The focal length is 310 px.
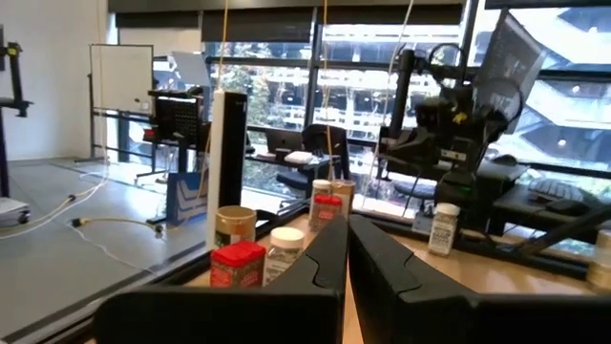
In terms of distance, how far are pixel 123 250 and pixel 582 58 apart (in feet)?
13.524

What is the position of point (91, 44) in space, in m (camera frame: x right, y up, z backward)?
(-2.935, 1.768, -4.132)

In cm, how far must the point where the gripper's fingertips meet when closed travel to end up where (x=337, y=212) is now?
59.5

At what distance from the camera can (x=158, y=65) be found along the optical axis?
393.8 centimetres

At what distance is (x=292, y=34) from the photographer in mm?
3584

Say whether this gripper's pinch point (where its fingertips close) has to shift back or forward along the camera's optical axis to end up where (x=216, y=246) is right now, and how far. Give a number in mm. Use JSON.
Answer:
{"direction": "forward", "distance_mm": 345}

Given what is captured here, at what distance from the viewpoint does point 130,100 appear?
12.178 ft

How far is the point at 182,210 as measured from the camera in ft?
9.611

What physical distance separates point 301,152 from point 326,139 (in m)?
0.476

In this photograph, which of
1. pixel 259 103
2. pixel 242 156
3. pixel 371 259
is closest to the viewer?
pixel 371 259

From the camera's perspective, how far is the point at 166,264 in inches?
86.68

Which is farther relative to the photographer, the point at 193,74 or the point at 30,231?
the point at 193,74

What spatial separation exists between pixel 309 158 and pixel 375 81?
4.918 ft

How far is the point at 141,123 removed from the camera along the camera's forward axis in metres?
4.097

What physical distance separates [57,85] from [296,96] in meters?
3.198

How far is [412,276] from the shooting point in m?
0.063

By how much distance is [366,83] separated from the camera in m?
3.372

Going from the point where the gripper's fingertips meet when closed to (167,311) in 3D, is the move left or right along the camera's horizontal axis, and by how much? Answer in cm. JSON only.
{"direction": "left", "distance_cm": 2.6}

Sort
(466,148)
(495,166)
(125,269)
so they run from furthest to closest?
(125,269) → (495,166) → (466,148)

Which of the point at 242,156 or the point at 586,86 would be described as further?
the point at 586,86

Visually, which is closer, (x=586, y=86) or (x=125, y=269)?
(x=125, y=269)

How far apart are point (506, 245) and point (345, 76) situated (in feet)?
9.941

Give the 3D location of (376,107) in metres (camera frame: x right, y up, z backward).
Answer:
(0.740, 0.735, -3.350)

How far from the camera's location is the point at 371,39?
3.318 m

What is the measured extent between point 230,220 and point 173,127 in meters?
2.467

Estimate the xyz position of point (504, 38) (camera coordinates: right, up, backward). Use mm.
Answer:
(685, 477, -1069)

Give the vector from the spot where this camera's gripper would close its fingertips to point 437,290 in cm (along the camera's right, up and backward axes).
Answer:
(1.4, -0.3, 5.1)
